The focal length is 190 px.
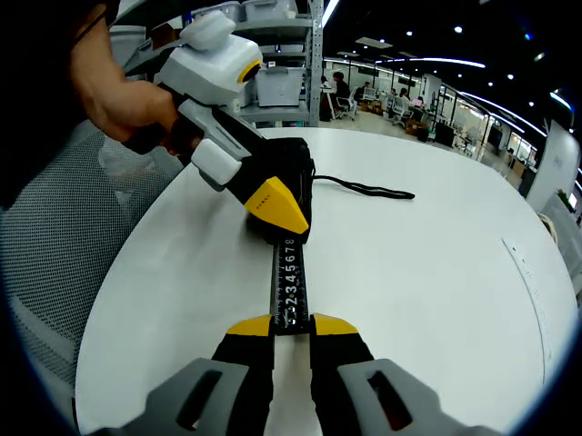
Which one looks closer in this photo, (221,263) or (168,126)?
(168,126)

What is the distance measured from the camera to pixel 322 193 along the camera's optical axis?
0.248 m

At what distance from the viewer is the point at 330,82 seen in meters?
3.347

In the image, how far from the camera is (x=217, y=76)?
0.325 ft

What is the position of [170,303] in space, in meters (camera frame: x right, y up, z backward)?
(-0.105, -0.067, -0.129)

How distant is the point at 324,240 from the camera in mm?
186

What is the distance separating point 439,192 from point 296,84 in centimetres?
103.4

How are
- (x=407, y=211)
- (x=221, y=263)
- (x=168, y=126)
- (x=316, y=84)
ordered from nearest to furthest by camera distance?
1. (x=168, y=126)
2. (x=221, y=263)
3. (x=407, y=211)
4. (x=316, y=84)

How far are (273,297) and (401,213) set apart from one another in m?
0.187

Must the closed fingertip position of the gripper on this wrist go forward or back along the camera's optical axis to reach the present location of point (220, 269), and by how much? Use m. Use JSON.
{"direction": "forward", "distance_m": 0.034}

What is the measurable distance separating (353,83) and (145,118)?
20.997 feet

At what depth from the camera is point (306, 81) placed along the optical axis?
3.268 ft

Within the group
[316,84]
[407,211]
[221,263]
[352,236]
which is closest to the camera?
[221,263]

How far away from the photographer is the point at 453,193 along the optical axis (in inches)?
10.70

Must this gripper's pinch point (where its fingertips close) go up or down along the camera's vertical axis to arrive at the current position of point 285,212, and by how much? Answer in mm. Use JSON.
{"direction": "up", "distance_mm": 71}

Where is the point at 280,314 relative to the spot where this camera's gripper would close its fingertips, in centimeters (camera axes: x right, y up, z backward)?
(-1.3, 0.3, 1.0)

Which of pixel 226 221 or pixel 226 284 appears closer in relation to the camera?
pixel 226 284

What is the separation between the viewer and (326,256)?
172 mm

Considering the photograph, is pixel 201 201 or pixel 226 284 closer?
pixel 226 284

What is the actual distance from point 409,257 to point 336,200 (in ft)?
0.372

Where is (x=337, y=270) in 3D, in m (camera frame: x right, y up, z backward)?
(0.037, -0.040, -0.161)

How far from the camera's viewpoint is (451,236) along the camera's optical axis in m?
0.188

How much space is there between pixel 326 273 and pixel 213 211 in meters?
0.152

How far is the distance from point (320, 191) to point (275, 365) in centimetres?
20.8

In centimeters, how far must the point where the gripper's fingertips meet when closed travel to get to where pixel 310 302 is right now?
1.6

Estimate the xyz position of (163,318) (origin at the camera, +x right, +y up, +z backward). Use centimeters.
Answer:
(-10.8, -7.8, -11.8)

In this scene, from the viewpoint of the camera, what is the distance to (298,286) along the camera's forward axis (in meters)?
0.134
